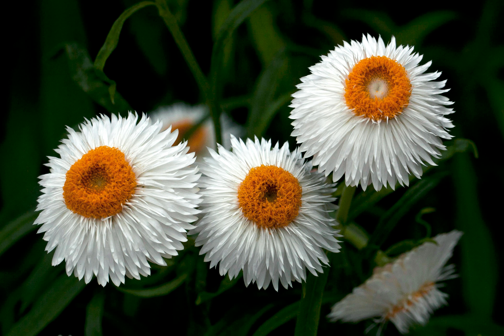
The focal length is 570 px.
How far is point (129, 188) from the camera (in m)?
0.163
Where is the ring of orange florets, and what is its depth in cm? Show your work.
Location: (99, 183)
Endpoints: (71, 210), (124, 158)
Size in pixels = √((124 - 71)² + (210 - 158)²) = 74 px
Physical size ≈ 2.1 cm
Depth = focal length × physical size / size in pixels = 570 × 2.1 / 74 = 16.2 cm
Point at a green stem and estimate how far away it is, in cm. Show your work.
Location: (345, 204)
Endpoints: (340, 223), (349, 186)
Size in pixels = √((349 - 340)² + (223 - 186)²) = 38 px
Physical size ≈ 1.2 cm
Depth = focal length × physical size / size in pixels = 570 × 1.2 / 38 = 18.0 cm
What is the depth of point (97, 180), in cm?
16.4
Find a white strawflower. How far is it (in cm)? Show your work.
Location: (117, 199)
Endpoints: (69, 274), (161, 125)
Size in pixels = √((161 - 69)² + (274 - 125)²) = 175 px
Physical size ≈ 5.0 cm
Depth = focal length × physical size / size in pixels = 570 × 5.0 / 175 = 16.3 cm
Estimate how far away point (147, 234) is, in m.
0.161
